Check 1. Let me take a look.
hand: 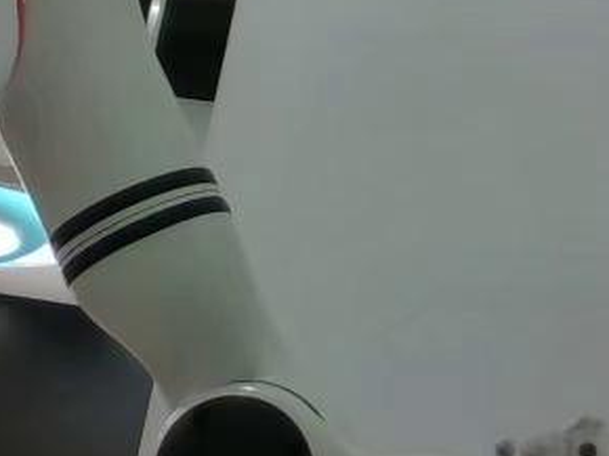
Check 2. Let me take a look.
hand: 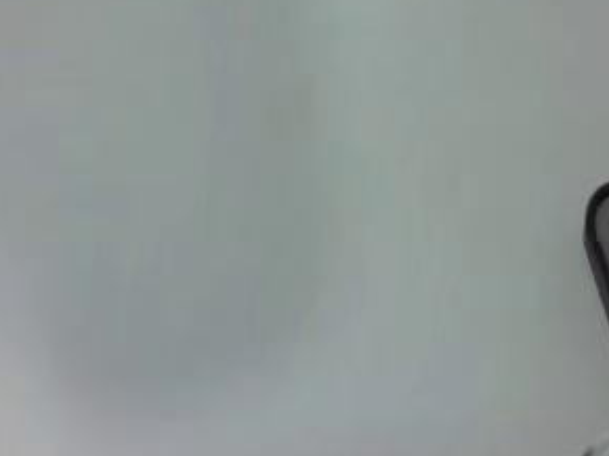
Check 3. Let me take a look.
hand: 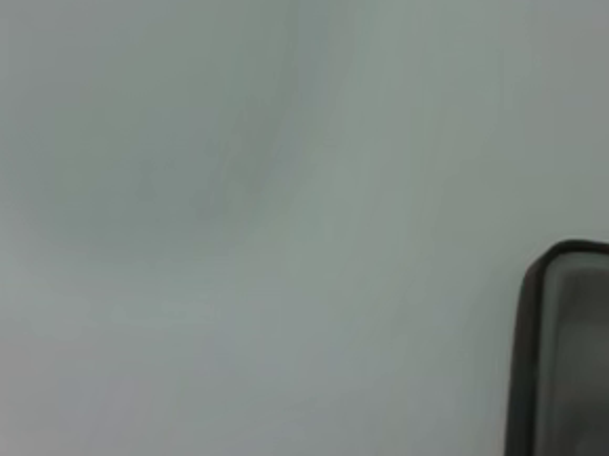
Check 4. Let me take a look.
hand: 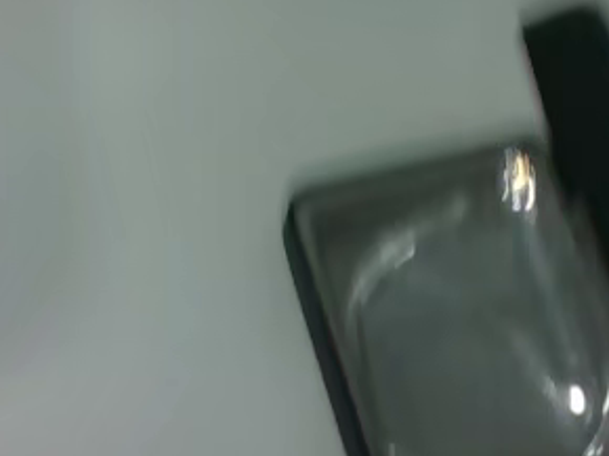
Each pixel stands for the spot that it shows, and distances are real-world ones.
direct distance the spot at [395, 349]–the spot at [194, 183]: 2 in.
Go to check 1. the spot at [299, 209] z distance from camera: 35 in.
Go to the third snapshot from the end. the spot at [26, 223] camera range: 10 in.
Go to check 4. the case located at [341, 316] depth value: 11 in.
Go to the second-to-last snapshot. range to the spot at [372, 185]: 10 in.
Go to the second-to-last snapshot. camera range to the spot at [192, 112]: 10 in.
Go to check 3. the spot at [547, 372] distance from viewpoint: 9 in.
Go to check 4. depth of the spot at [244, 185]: 11 in.
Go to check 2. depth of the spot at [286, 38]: 10 in.
